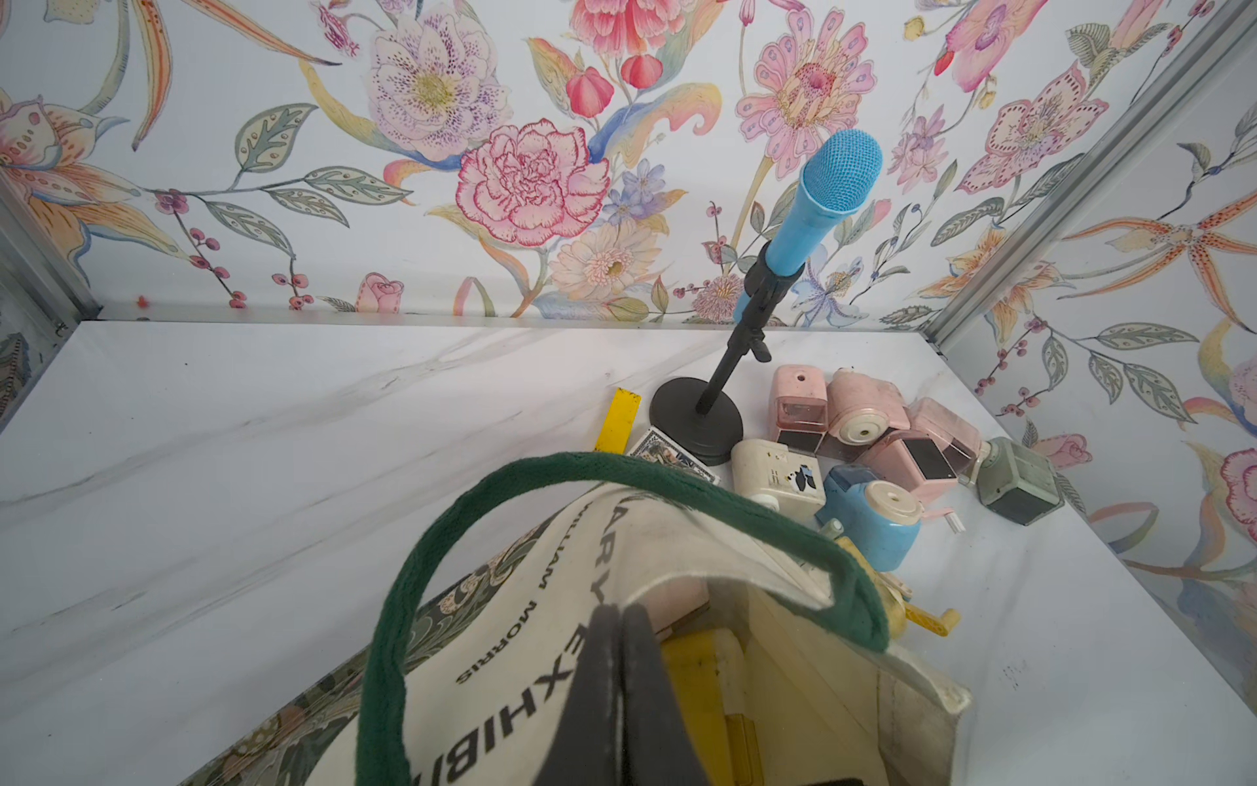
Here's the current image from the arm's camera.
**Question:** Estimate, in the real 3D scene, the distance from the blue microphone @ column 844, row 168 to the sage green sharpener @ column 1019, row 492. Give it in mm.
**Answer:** 453 mm

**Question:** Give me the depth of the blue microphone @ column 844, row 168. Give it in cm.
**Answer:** 28.5 cm

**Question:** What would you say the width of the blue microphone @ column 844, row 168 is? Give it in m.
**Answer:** 0.038 m

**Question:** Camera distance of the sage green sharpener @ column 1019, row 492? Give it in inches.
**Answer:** 19.8 in

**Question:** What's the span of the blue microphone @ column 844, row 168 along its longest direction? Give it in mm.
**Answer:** 116 mm

